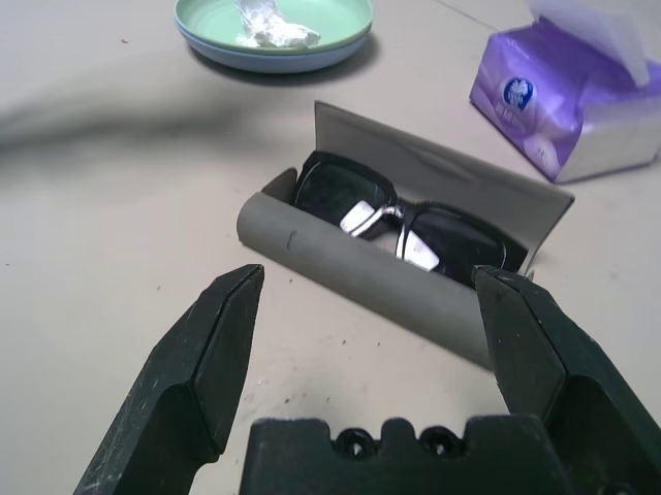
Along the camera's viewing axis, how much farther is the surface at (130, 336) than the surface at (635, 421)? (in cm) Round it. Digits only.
12
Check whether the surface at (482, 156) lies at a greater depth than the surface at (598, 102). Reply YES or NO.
YES.
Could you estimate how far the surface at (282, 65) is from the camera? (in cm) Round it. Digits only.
34
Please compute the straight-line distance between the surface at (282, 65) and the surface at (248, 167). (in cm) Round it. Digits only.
12
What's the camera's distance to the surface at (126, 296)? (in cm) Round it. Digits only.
20
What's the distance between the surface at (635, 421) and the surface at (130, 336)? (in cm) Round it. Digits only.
19
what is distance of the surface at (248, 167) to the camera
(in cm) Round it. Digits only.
28
